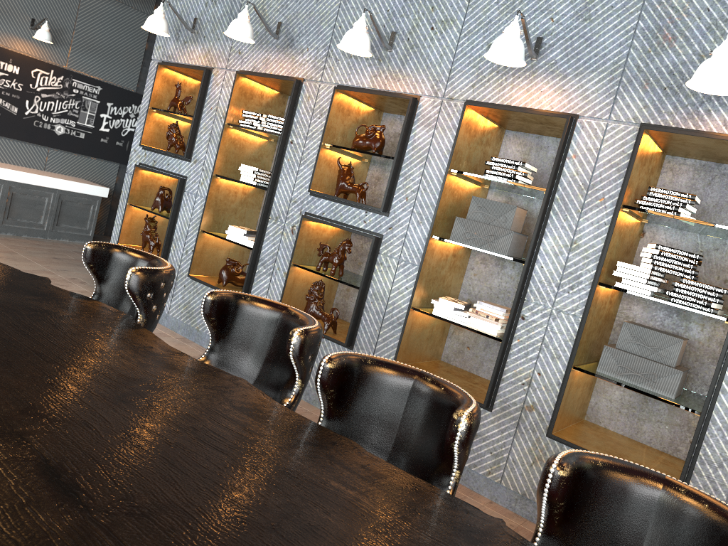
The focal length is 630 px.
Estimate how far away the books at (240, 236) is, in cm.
538.2
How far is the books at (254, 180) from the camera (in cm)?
527.0
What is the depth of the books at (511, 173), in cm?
404.2
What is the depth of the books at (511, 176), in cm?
404.4
